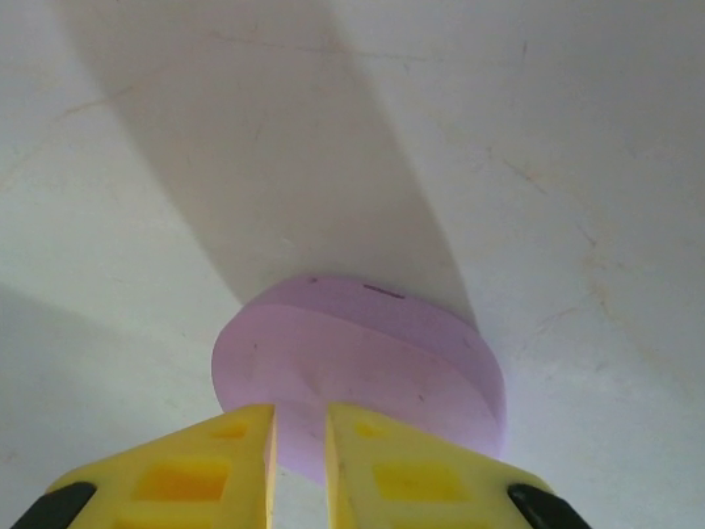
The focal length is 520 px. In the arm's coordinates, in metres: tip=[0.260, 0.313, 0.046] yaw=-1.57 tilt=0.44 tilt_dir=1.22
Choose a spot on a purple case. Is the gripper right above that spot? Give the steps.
Purple case: at (363, 364)
Spot straight below the gripper: (318, 403)
Gap right in the picture ≈ 0.008 m
Gap up in the picture ≈ 0.011 m
Picture right, in the arm's axes = (cos(yaw), sin(yaw)) = (cos(-1.57), sin(-1.57)) = (0.001, -1.000)
Picture up, in the arm's axes = (-sin(yaw), cos(yaw)) = (1.000, 0.001)
Move = gap right × picture right + gap up × picture up = 0.008 × (0.001, -1.000) + 0.011 × (1.000, 0.001) = (0.011, -0.008) m
Goal = tip + move = (0.260, 0.313) + (0.011, -0.008) = (0.271, 0.305) m
Distance to move = √(0.011² + (-0.008)²) = 0.014 m
Lined up (within 0.02 m)? 0.014 < 0.02, so yes
